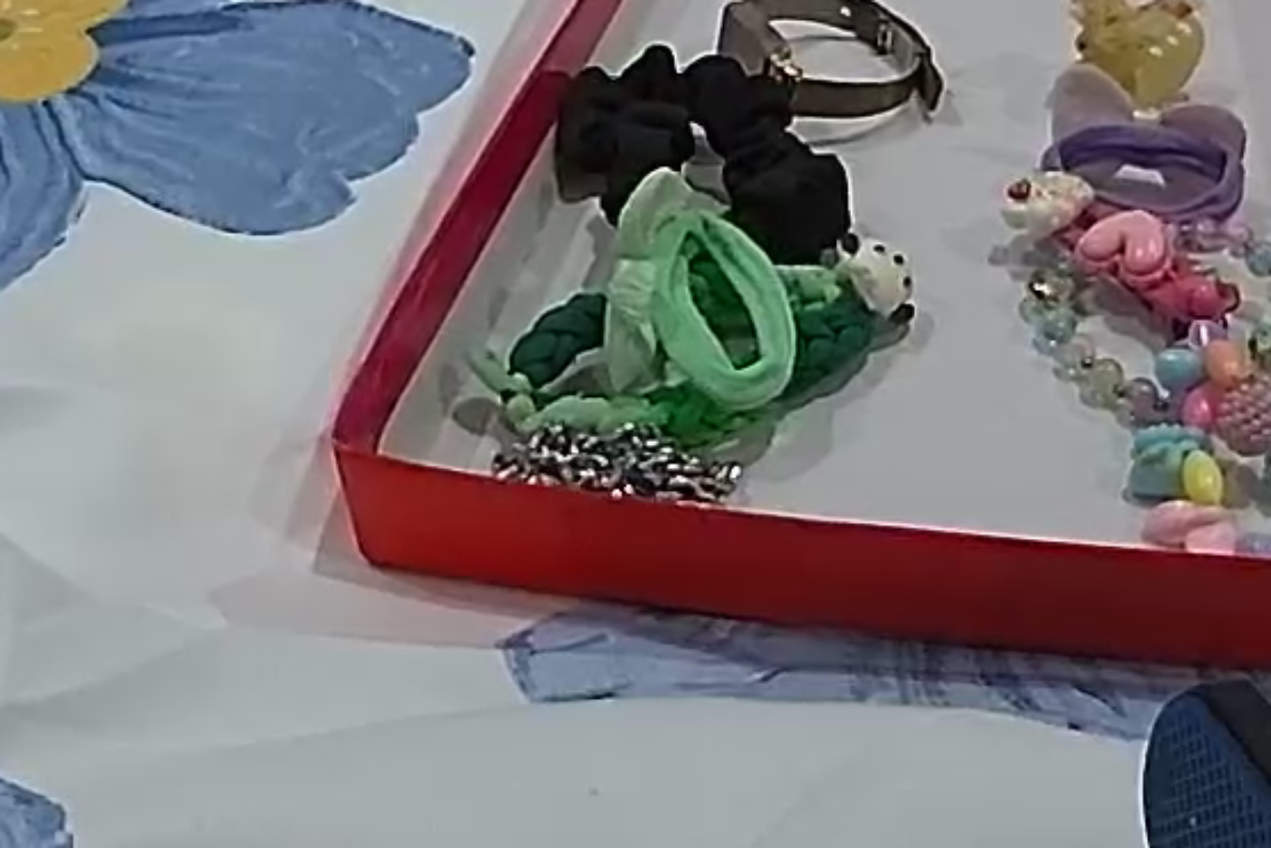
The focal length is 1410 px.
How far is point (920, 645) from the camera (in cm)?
22.1
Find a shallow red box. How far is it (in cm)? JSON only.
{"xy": [958, 419], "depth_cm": 26.7}
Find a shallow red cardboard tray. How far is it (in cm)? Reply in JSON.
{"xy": [933, 584], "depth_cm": 21.2}
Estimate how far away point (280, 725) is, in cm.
17.7
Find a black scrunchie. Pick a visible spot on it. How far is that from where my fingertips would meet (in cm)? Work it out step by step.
Where the fingertips would meet: at (553, 655), depth: about 13.1 cm
Black scrunchie: at (627, 131), depth: about 32.0 cm
Forward = object depth - fingertip depth = 32.0 - 13.1 = 18.9 cm
Right of the fingertips: about 1.6 cm
Down from the fingertips: about -7.1 cm
Straight-line distance = sqrt(forward^2 + right^2 + down^2) = sqrt(18.9^2 + 1.6^2 + (-7.1)^2) = 20.3 cm
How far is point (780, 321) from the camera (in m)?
0.265
